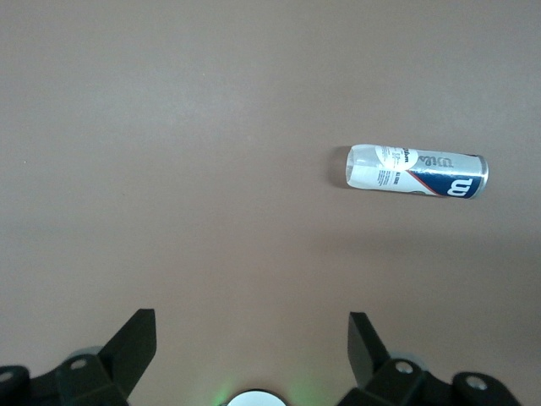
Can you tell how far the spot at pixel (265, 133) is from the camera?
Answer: 595 mm
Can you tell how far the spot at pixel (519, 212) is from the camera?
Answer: 603 mm
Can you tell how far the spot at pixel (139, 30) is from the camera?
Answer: 570 mm
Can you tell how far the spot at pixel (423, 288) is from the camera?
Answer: 639 mm
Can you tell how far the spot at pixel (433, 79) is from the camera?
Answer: 566 mm
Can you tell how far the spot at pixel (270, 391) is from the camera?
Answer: 700 mm
